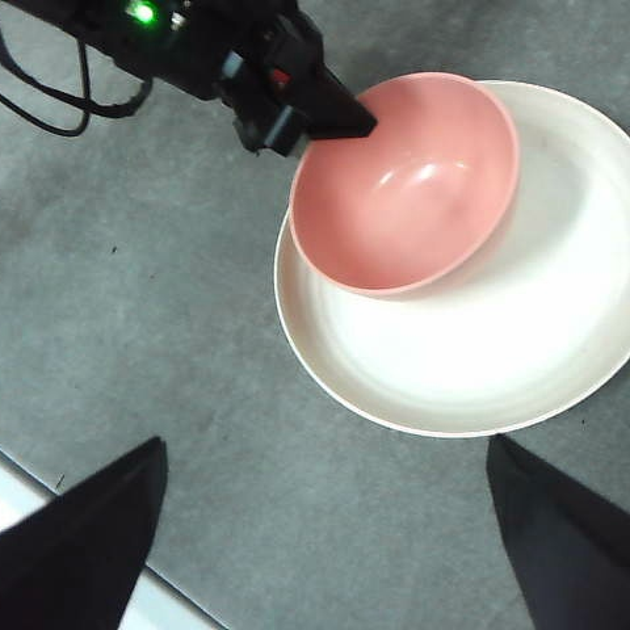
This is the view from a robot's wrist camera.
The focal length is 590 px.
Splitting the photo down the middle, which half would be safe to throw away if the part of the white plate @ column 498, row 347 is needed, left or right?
left
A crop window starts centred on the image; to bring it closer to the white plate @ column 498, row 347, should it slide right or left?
right
